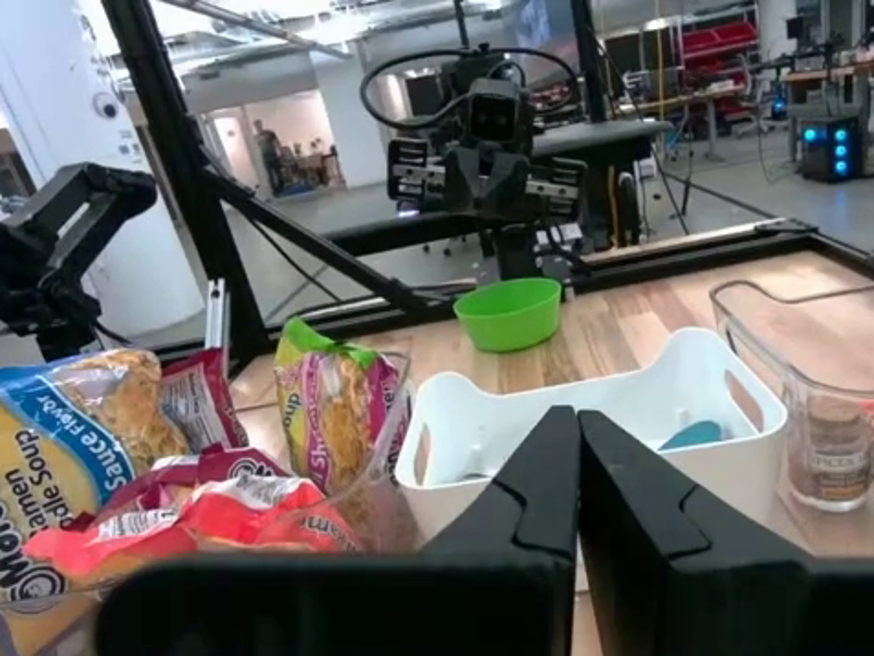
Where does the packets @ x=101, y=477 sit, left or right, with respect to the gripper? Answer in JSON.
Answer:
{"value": "left"}
